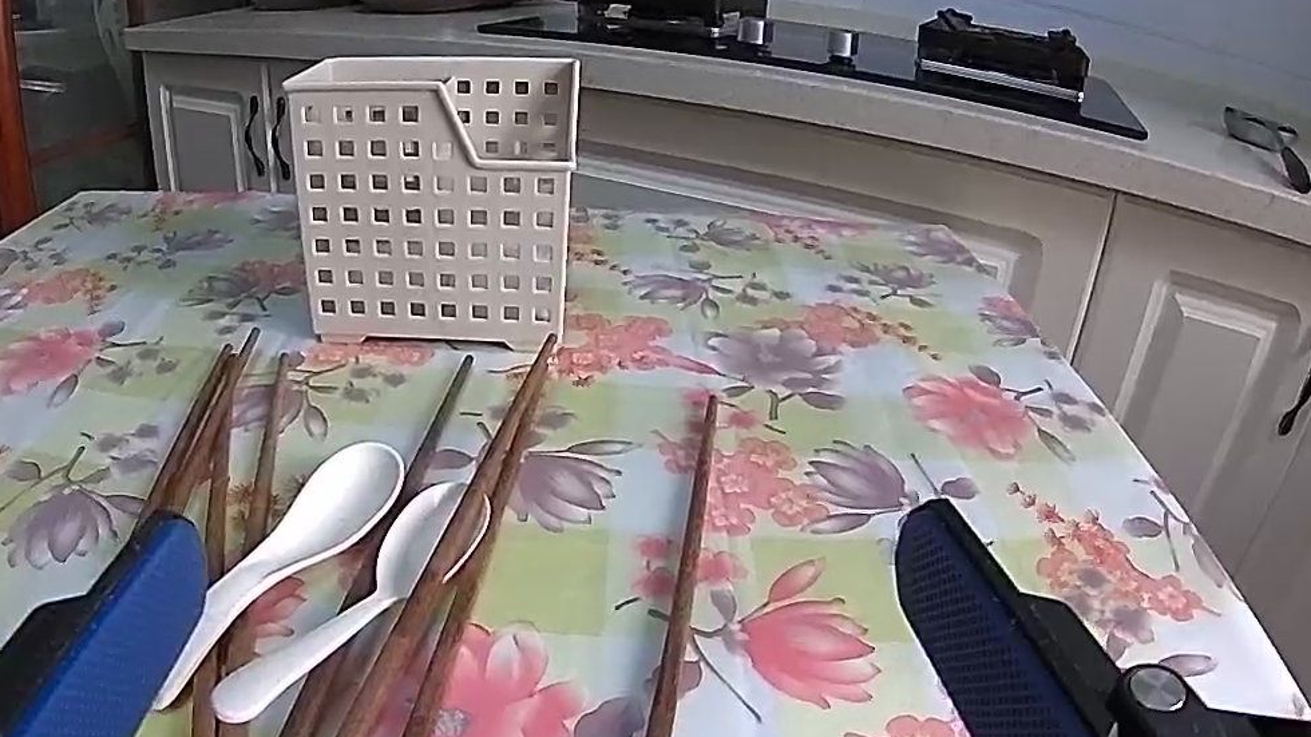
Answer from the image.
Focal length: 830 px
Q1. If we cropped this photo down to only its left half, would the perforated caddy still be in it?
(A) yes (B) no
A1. A

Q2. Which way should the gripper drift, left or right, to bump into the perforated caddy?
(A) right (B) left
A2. B

